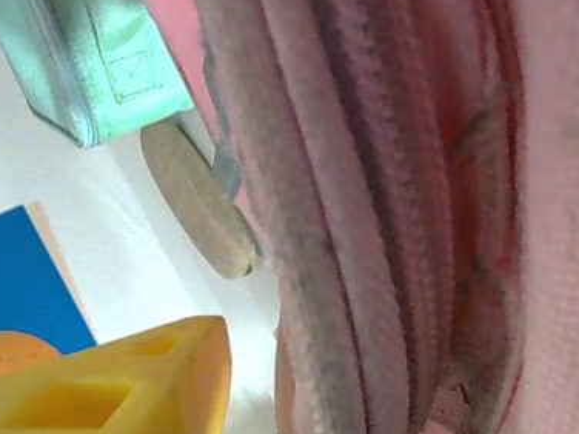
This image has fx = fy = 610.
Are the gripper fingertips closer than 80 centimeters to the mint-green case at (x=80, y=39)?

Yep.

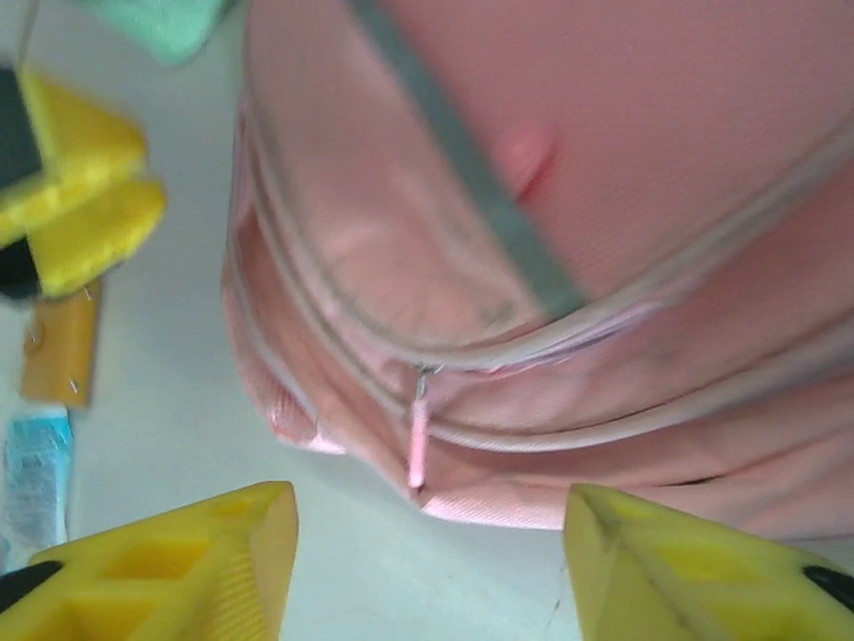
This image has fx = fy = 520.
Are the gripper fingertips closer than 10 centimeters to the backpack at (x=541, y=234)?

Yep.

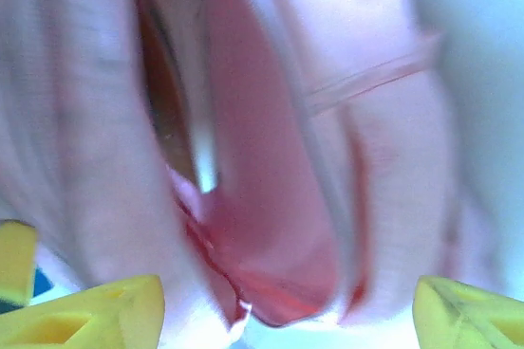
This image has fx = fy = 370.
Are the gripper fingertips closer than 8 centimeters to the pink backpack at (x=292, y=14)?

Nope.

